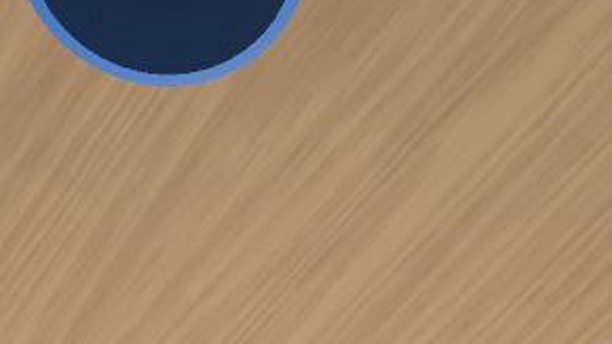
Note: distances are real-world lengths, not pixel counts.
The direct distance between the spot at (598, 28) and the spot at (184, 300) works out to 17.9 centimetres.
The direct distance between the spot at (440, 43) and the spot at (304, 43) works out to 4.5 centimetres.
The direct distance between the spot at (528, 315) and the spot at (150, 108) works out to 16.9 centimetres.
In this photo, of the spot at (440, 43) and the spot at (528, 315), the more distant one is the spot at (528, 315).
In camera coordinates, the spot at (281, 136) has a depth of 31.0 centimetres.
Judging by eye, the spot at (184, 300) is 34.3 centimetres from the camera.
